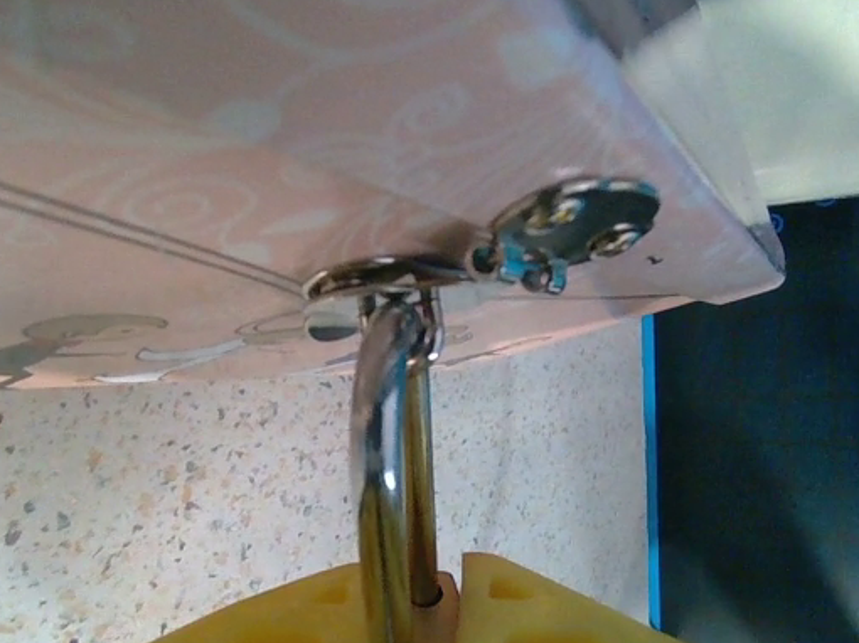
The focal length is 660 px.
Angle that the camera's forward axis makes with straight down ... 59°
